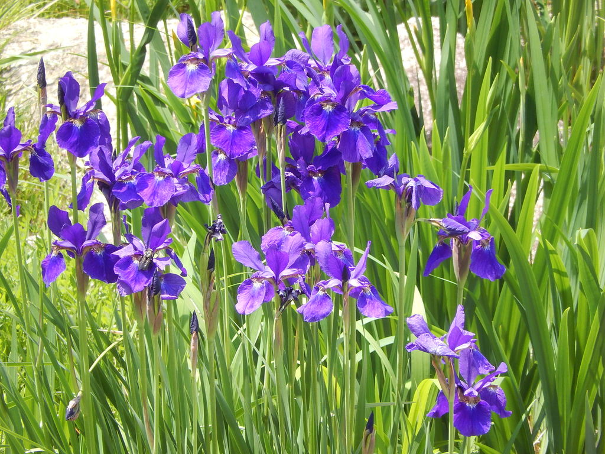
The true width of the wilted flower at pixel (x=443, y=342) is 6 centimetres.
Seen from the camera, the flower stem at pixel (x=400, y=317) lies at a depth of 92 centimetres.
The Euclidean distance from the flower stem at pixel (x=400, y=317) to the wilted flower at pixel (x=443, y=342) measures 7 centimetres.
